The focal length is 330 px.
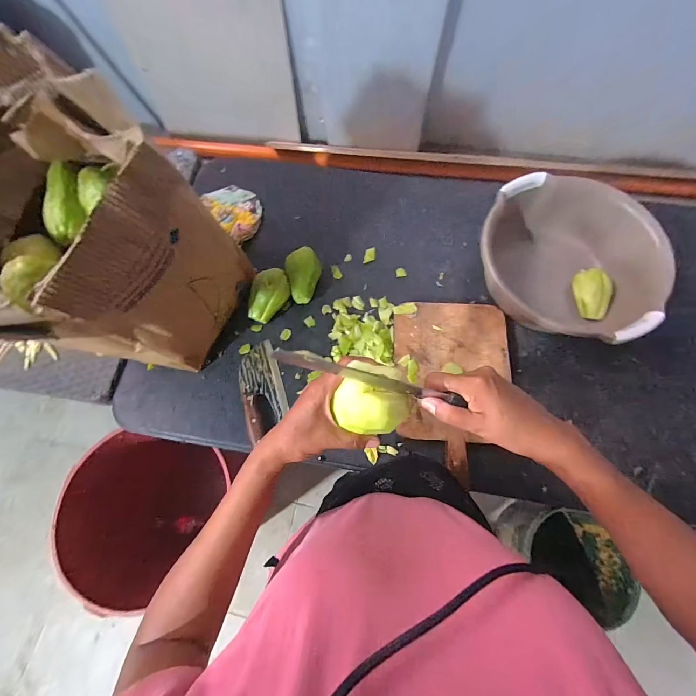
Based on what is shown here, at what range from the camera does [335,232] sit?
2.639 ft

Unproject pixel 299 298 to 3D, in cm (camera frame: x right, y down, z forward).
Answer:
(-10.7, -11.0, 72.8)

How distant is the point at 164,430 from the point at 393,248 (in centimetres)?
65.7

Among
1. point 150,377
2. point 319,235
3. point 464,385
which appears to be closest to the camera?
point 464,385

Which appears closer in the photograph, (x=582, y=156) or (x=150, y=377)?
(x=150, y=377)

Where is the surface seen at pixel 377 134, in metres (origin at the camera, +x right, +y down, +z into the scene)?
(0.123, -0.889, 1.364)

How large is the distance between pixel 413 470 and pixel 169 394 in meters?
0.53

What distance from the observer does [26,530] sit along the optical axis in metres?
1.28

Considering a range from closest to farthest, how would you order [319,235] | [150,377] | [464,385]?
[464,385], [150,377], [319,235]

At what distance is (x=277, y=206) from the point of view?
831mm

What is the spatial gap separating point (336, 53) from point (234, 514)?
1.53m

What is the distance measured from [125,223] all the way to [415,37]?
48.42 inches

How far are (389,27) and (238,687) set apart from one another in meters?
1.59

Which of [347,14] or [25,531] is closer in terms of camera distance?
[347,14]

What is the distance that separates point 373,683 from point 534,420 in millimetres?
232

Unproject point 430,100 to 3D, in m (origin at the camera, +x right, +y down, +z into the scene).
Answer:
(0.306, -0.917, 1.210)

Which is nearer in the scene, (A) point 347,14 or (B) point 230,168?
(B) point 230,168

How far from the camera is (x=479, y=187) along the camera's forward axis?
2.861ft

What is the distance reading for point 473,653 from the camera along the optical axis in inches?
7.72

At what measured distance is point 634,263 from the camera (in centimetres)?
67.4

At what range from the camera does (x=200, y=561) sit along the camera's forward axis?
0.33 meters

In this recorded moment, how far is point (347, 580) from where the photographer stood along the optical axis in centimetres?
23.1

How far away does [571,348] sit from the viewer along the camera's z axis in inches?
28.05
